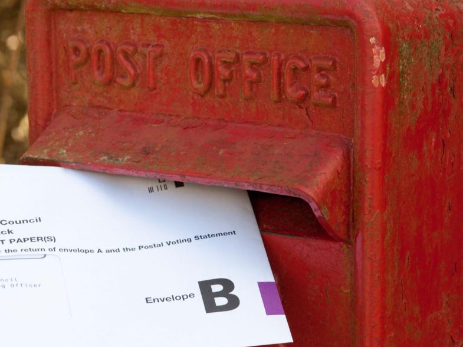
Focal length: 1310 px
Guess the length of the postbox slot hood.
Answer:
Estimated 170 mm.
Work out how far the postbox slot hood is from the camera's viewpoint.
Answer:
Its depth is about 702 mm.
